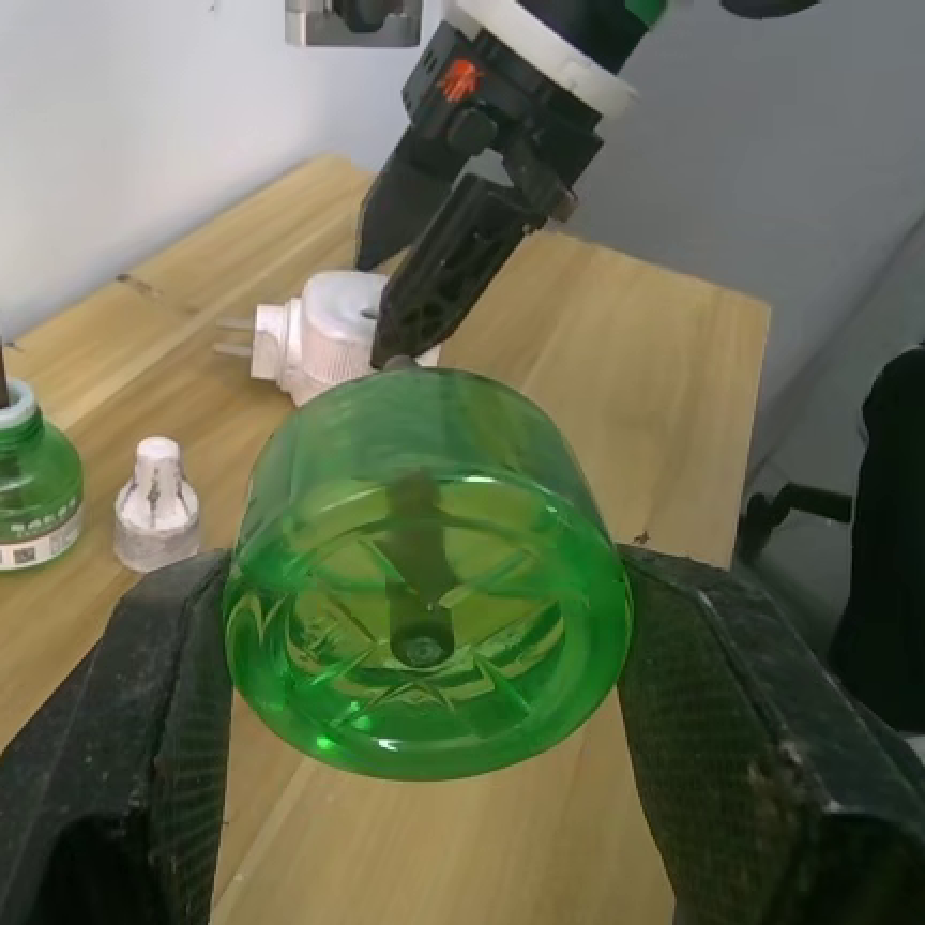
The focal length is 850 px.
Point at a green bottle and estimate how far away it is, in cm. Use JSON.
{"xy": [429, 604], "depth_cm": 8.9}
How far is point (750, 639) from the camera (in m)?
0.070
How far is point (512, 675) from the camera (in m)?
0.092
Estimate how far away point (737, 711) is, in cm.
6.6
